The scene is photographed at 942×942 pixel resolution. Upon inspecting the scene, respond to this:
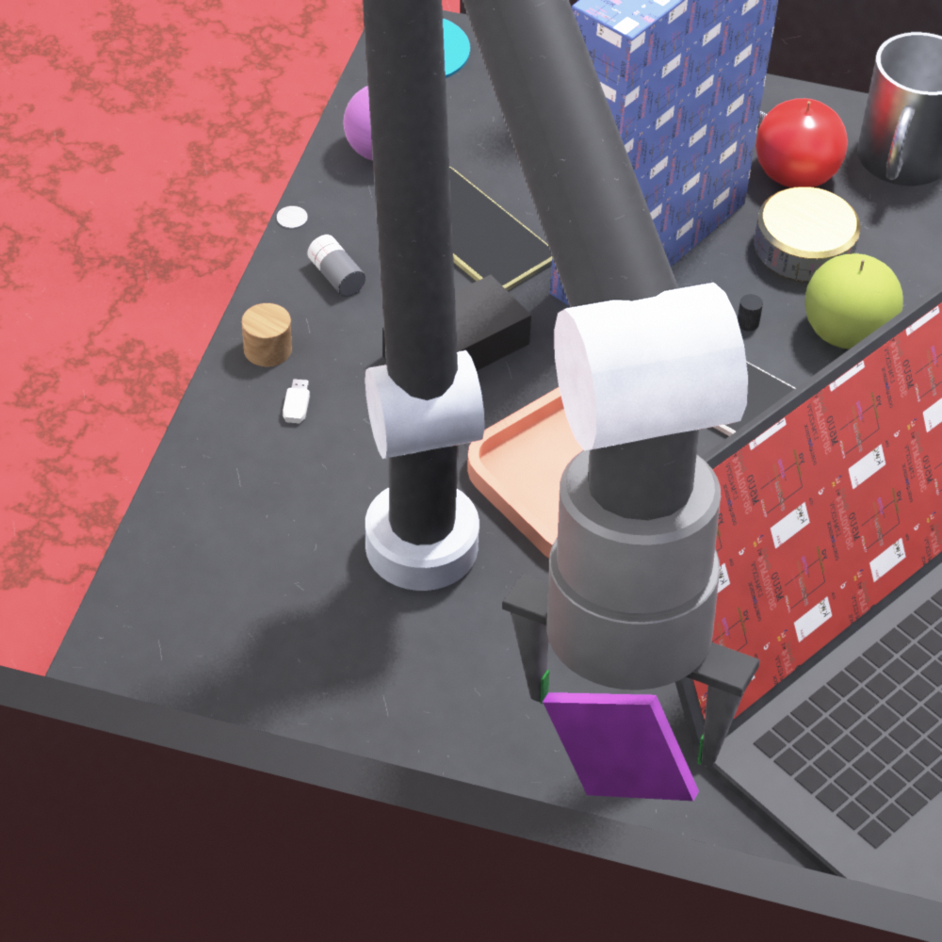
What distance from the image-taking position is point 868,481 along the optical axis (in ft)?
5.15

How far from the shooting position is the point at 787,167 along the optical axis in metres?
1.88

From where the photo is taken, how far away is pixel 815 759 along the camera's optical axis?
5.019ft

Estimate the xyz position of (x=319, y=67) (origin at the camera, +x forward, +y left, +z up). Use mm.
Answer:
(3186, 216, 576)

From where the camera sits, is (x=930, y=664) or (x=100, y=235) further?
(x=100, y=235)

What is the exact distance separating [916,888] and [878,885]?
0.03 meters

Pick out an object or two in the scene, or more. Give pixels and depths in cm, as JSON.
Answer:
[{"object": "battery", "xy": [336, 266], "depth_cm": 181.0}, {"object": "cylinder", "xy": [267, 334], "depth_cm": 174.6}]

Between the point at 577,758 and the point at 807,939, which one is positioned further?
the point at 577,758

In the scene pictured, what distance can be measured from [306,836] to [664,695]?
60.3 centimetres

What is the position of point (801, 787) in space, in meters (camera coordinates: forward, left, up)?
(1.515, -0.224, -0.215)

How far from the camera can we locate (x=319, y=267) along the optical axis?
182.4cm

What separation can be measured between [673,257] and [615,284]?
87.9 cm

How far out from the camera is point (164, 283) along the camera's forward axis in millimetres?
2896

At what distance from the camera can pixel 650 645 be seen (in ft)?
3.43

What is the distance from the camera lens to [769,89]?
2006 mm

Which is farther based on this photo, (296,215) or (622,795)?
(296,215)

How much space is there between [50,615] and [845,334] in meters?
1.14

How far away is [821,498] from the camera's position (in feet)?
5.06
